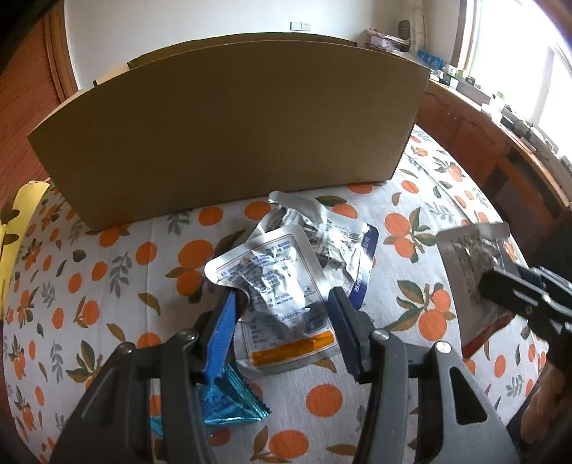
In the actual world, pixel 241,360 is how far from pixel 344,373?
5.9 cm

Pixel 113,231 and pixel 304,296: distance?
17.7 cm

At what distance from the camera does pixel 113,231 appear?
15.8 cm

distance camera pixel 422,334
11.7 cm

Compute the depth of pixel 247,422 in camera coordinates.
8.7 cm

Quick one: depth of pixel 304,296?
11.4 cm

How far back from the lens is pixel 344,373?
10.6 cm

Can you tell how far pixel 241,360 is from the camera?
10.7 cm

